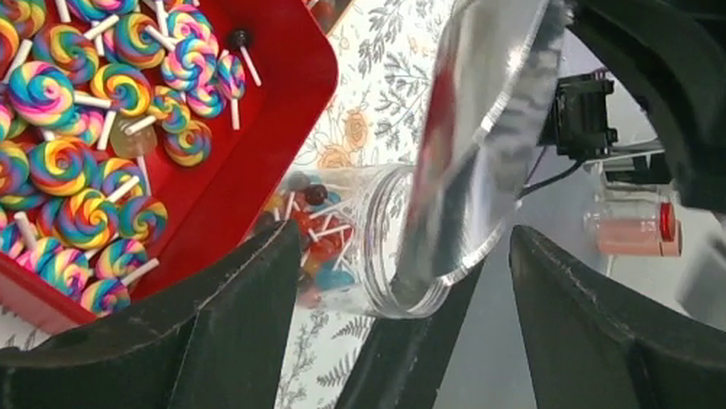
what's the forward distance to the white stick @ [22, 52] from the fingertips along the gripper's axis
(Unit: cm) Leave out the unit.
10

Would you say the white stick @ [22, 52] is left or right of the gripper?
left

